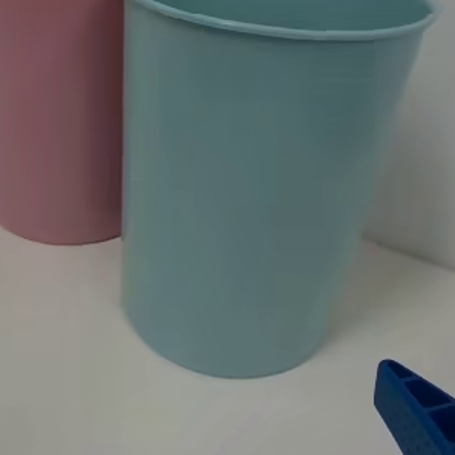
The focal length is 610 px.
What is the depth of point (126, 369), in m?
0.381
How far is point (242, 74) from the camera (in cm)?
26.8
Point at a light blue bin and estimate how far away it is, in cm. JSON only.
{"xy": [256, 129], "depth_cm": 28.3}
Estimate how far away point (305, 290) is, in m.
0.350
